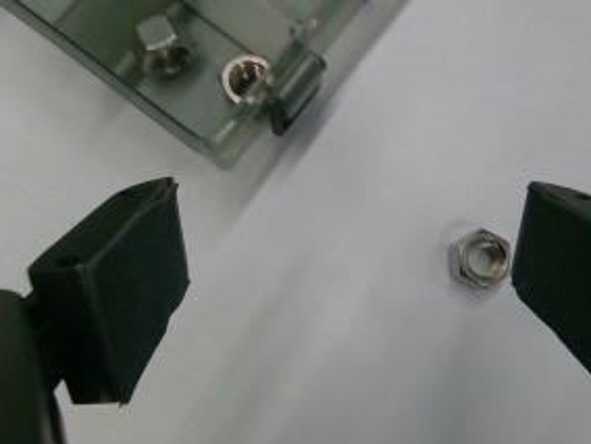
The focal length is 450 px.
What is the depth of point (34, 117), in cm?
18.2
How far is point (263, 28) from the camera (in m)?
0.164
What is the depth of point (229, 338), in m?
0.174
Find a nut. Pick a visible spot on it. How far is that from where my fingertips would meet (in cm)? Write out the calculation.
Where the fingertips would meet: pixel (344, 230), depth ≈ 10.8 cm
Nut: pixel (479, 257), depth ≈ 18.0 cm
Forward = object depth - fingertip depth = 18.0 - 10.8 = 7.2 cm
Right of the fingertips ≈ 5.7 cm
Down from the fingertips ≈ 0.7 cm
Distance = √(forward² + right² + down²) = √(7.2² + 5.7² + 0.7²) = 9.2 cm
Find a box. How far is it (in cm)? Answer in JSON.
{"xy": [196, 115], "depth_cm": 18.4}
